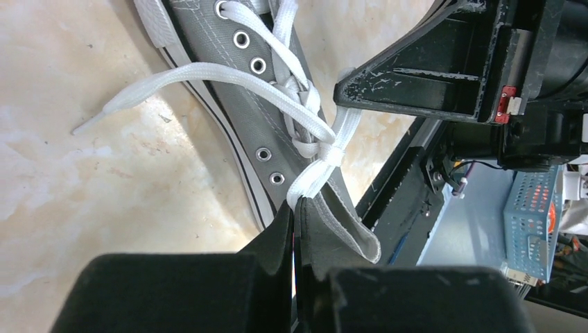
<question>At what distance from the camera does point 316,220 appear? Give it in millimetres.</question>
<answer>112</answer>
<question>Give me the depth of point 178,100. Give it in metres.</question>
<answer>0.18</answer>
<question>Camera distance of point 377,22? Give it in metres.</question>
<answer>0.32</answer>
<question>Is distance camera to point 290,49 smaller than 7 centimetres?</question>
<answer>No</answer>
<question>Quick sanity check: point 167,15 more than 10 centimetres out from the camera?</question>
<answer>Yes</answer>
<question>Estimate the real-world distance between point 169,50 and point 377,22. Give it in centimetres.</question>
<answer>24</answer>
